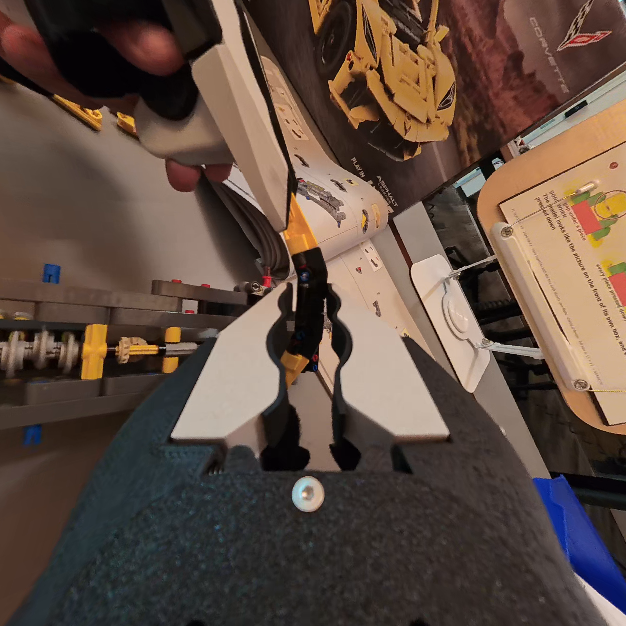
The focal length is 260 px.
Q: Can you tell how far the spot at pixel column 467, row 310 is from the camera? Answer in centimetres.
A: It's 50.4 centimetres away.
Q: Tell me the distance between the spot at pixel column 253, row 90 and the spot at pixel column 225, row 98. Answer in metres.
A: Approximately 0.013 metres.
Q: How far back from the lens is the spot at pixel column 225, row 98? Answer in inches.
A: It's 3.7 inches away.
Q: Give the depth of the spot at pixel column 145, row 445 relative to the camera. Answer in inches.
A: 2.4 inches from the camera.
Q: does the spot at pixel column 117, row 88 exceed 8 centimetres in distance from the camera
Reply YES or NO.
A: YES
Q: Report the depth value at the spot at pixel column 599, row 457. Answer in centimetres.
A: The spot at pixel column 599, row 457 sits about 314.9 centimetres away.
